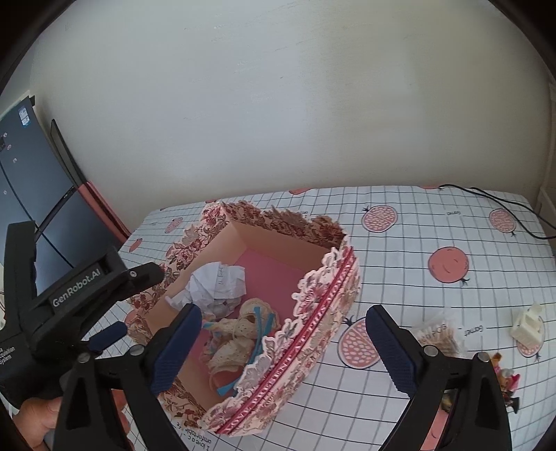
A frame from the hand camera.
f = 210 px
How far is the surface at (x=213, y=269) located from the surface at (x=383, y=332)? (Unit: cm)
24.5

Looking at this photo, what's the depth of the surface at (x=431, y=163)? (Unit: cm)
35.4

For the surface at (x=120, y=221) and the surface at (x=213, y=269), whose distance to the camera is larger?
surface at (x=120, y=221)

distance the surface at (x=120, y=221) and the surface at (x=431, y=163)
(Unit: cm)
187.3

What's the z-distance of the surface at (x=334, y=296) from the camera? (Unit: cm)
20.3

